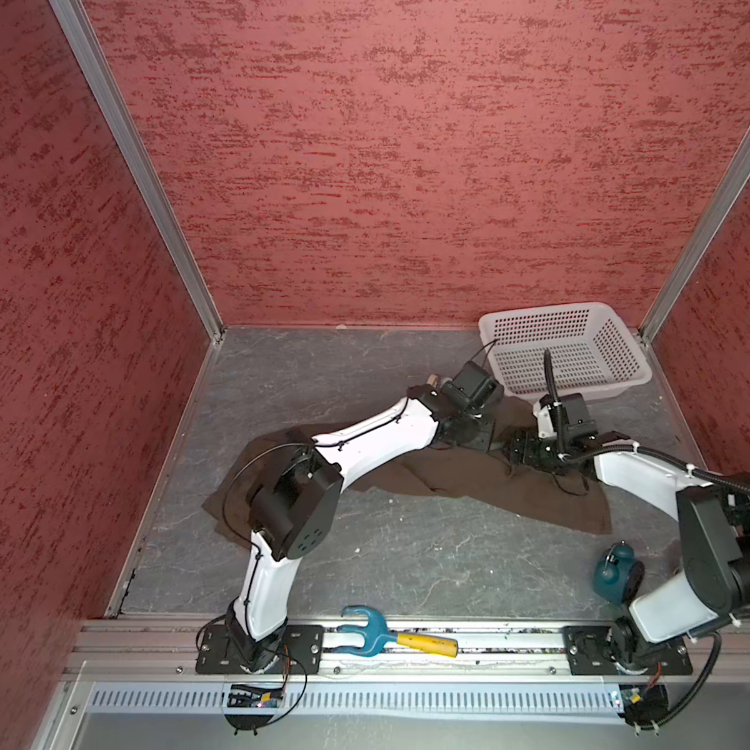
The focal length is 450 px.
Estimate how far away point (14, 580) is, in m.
0.64
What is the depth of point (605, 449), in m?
0.66
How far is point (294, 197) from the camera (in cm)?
96.9
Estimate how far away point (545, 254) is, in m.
1.08
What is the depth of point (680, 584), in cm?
55.4
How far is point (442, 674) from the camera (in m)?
0.74
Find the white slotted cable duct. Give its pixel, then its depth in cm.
(457, 699), 71.5 cm
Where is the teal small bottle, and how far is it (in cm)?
(610, 576), 75.9 cm
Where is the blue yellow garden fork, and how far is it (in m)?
(375, 627), 0.765 m
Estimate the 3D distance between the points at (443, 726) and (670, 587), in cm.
40.7
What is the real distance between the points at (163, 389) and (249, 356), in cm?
22.0
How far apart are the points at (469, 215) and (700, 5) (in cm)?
49.5
